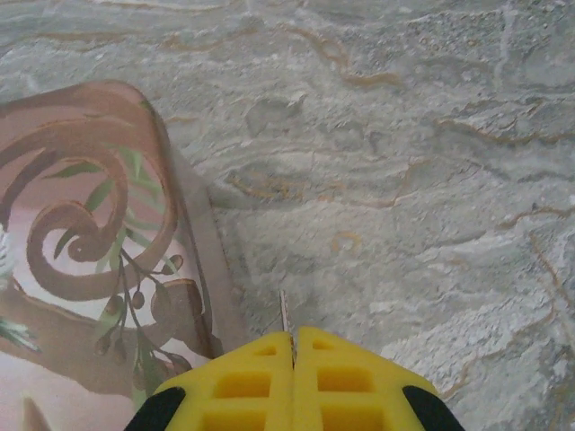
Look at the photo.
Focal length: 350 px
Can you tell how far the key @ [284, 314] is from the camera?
170 mm
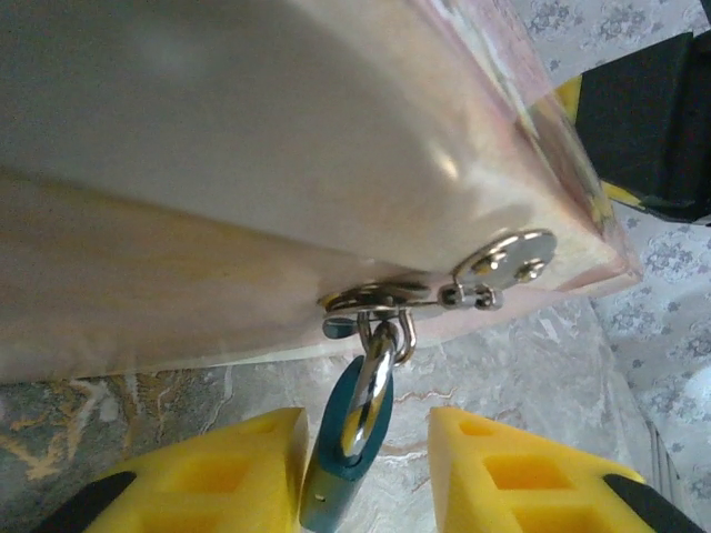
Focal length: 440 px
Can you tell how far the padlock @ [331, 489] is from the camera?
79 mm
